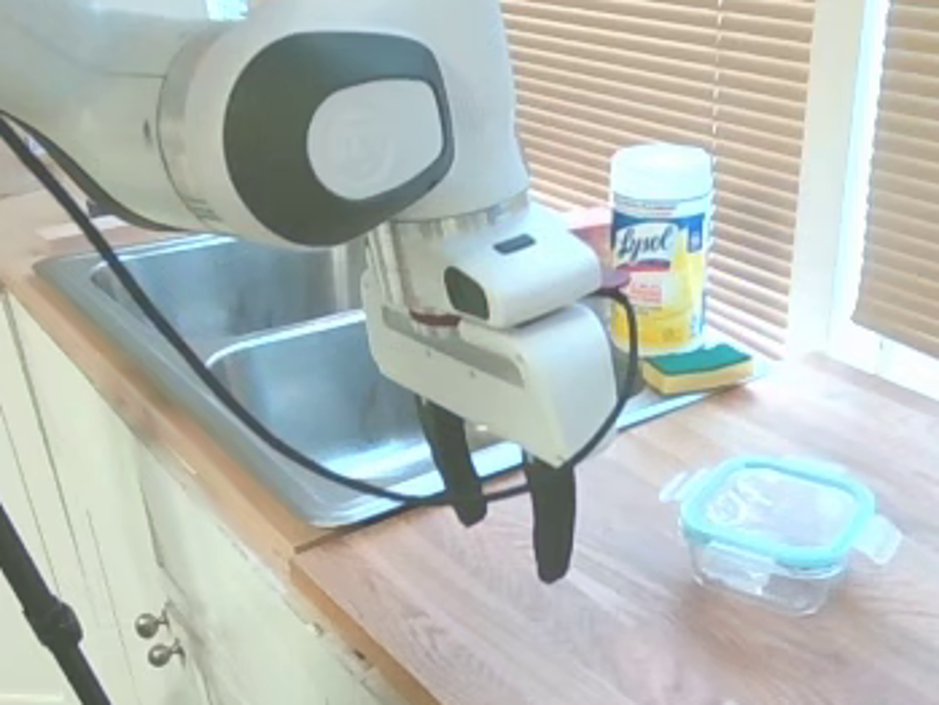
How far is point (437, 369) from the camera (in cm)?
60.4
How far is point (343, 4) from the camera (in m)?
0.442
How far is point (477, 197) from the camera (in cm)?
51.5
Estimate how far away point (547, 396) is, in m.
0.515
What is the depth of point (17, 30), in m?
0.438
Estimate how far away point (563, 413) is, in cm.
52.0
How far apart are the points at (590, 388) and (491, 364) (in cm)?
6.4
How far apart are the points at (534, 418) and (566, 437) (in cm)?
2.6
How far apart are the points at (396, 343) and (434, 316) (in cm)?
8.0
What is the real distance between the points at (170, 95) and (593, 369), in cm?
21.8
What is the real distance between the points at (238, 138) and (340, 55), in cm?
5.3
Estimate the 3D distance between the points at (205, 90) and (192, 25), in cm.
5.9
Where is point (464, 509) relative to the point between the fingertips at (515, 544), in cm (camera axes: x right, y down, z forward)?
-3.4, -2.1, 1.6
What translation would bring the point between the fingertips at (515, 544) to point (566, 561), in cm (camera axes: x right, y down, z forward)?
3.3, 0.7, -3.5
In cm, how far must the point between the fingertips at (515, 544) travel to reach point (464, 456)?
6.4
